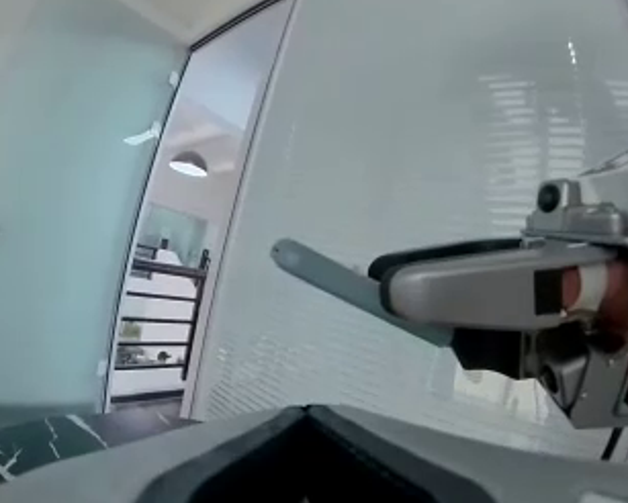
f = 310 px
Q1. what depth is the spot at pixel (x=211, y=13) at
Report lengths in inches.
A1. Approx. 63.5 in

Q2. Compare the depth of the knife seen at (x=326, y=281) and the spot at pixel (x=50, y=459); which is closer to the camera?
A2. The knife seen at (x=326, y=281)

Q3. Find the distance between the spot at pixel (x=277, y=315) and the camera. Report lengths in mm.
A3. Approx. 830 mm

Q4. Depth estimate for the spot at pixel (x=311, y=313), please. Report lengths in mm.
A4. Approx. 769 mm

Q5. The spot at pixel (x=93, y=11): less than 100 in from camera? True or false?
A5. True

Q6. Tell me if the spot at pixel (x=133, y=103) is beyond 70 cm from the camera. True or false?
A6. True

